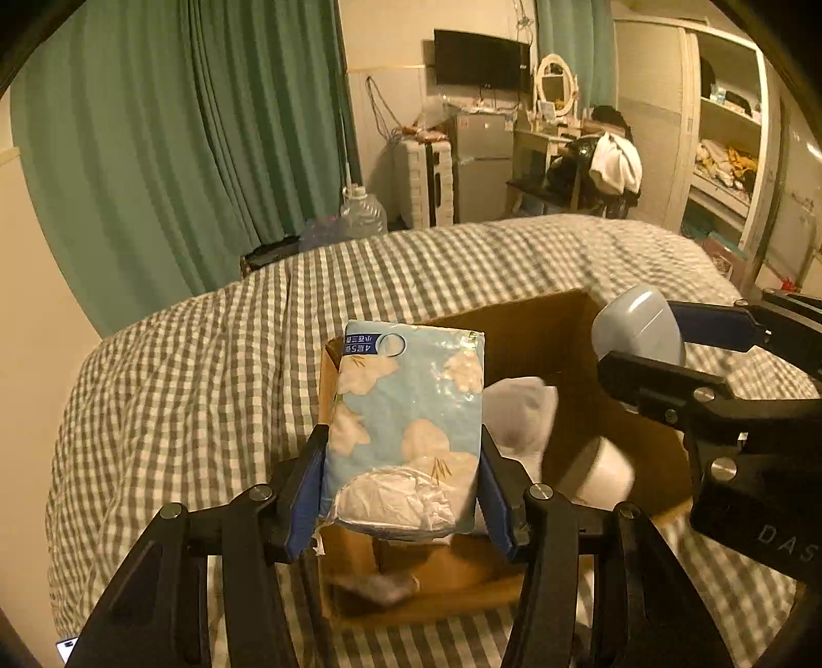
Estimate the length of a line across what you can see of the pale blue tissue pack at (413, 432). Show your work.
Actual size ≈ 4.9 cm
Endpoints: (329, 425), (480, 438)
Size in pixels = √((480 - 329)² + (438 - 425)²) = 152 px
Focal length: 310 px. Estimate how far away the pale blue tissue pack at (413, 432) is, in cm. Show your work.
Depth = focal length · actual size / size in pixels = 310 · 4.9 / 152 = 10.0 cm
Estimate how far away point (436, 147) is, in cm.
144.3
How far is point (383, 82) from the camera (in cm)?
144.1
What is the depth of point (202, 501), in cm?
21.1
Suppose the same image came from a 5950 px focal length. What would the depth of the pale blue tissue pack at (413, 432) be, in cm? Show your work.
Depth = focal length · actual size / size in pixels = 5950 · 4.9 / 152 = 191.8 cm
